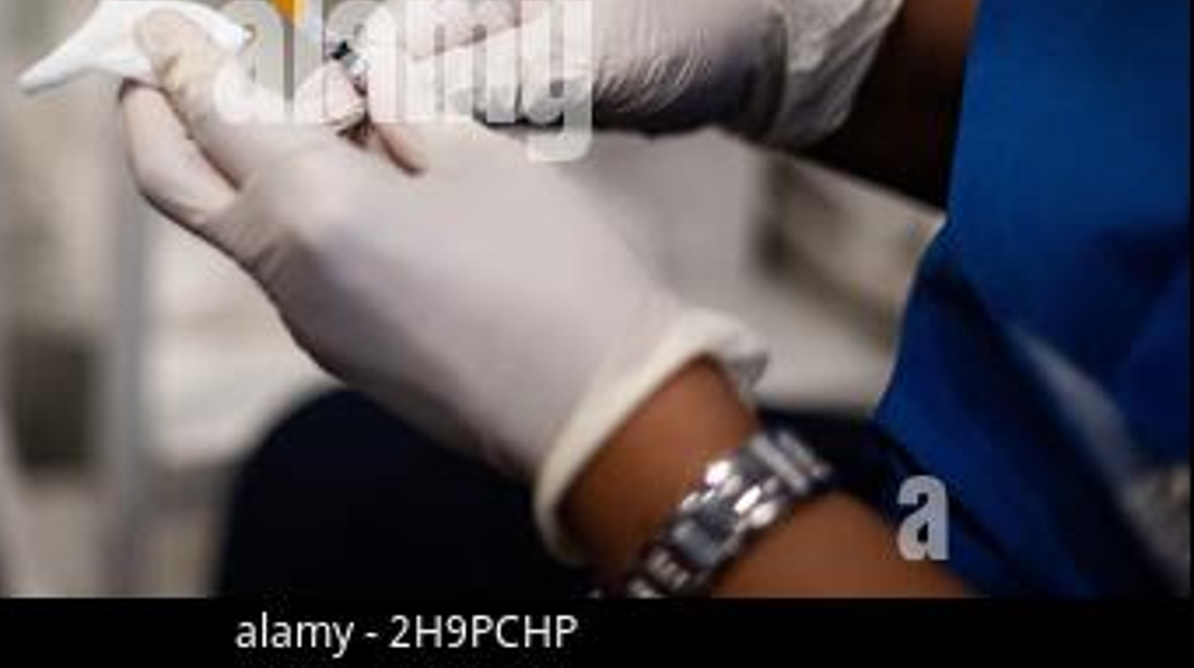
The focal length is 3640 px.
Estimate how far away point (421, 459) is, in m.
1.465
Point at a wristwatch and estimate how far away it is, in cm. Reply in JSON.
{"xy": [726, 515], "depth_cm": 96.4}
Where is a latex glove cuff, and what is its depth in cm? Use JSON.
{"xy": [632, 396], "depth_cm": 97.0}
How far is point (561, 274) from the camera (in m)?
0.993
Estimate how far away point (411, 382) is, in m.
0.999
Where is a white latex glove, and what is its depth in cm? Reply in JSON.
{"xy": [425, 267], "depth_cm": 99.0}
